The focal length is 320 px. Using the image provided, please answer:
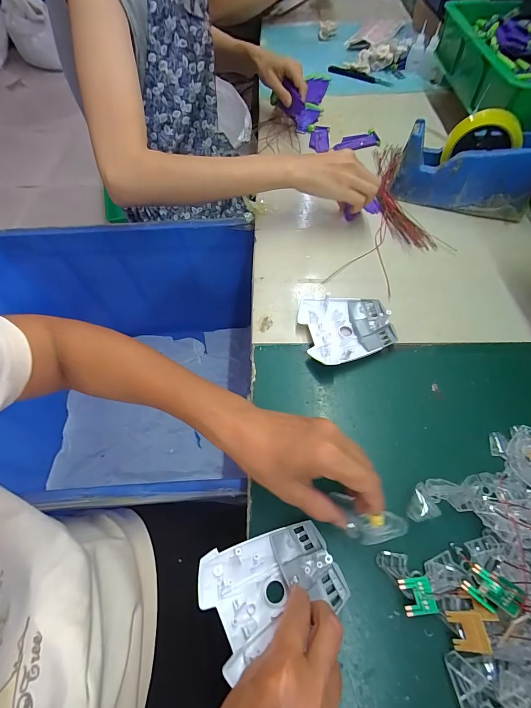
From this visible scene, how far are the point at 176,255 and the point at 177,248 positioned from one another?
0.057 feet

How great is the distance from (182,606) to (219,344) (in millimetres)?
563

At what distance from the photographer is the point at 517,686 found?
0.735 ft

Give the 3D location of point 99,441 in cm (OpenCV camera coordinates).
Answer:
(-37.8, 20.1, 74.5)

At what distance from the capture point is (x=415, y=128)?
1.526ft

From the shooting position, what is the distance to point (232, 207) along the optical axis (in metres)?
0.747

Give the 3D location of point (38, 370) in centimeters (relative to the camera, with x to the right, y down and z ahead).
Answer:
(-20.5, 1.5, 29.8)

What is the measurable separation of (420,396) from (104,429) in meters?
0.698

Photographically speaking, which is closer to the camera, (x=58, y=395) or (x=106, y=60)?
(x=106, y=60)

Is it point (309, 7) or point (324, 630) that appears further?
point (309, 7)

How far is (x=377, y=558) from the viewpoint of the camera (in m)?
0.282

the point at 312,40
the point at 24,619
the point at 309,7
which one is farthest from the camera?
the point at 309,7

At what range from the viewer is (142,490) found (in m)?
0.374

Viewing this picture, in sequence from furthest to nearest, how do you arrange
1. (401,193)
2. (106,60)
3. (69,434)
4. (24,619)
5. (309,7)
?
(309,7), (69,434), (401,193), (106,60), (24,619)

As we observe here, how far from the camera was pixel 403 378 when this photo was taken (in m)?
0.369

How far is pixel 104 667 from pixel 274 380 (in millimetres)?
317

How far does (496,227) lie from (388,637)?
0.553 meters

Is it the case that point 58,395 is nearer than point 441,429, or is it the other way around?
point 441,429

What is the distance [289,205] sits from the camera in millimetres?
521

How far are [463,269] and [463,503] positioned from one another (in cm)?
32.2

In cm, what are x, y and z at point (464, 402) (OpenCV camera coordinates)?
(22.8, 5.5, 35.0)

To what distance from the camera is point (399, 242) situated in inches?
18.55

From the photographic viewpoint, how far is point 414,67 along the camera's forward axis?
734 mm
